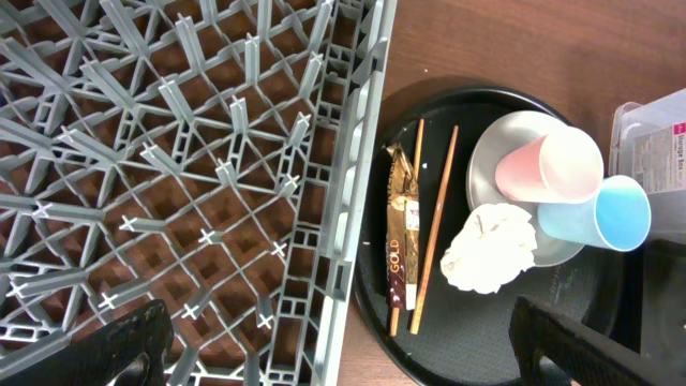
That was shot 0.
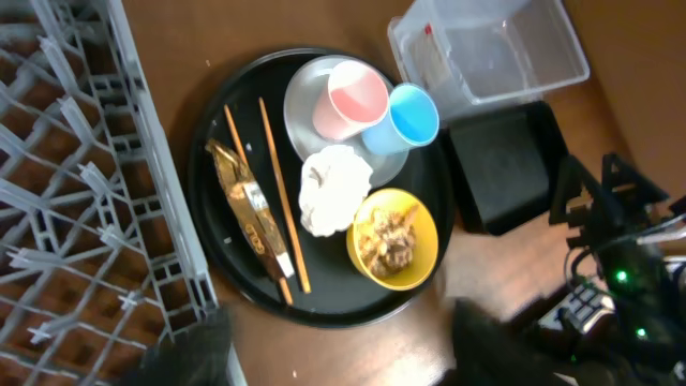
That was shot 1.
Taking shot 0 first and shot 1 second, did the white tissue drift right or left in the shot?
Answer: left
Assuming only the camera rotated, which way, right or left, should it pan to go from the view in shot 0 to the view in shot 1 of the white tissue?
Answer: right
